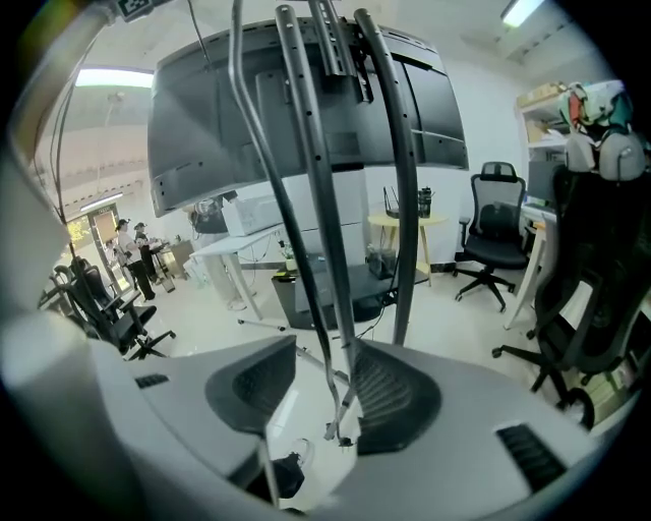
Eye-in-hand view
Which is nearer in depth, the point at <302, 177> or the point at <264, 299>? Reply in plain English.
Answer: The point at <302, 177> is in front.
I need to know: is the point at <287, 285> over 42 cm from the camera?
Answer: Yep.
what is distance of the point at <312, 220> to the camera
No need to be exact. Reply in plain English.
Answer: About 121 cm from the camera.
